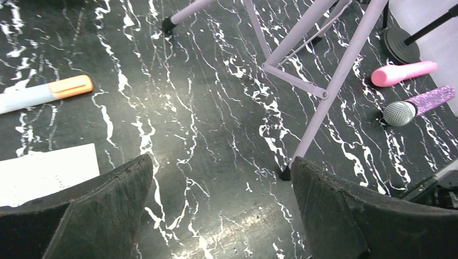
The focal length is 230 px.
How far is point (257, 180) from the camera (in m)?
0.36
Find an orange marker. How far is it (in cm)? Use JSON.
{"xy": [21, 99], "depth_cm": 28.3}
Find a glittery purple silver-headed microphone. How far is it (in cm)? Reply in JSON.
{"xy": [401, 110], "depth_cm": 45.2}
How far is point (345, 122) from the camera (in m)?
0.45
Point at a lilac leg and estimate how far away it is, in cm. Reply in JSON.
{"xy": [363, 27], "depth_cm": 23.3}
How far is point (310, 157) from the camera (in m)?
0.40
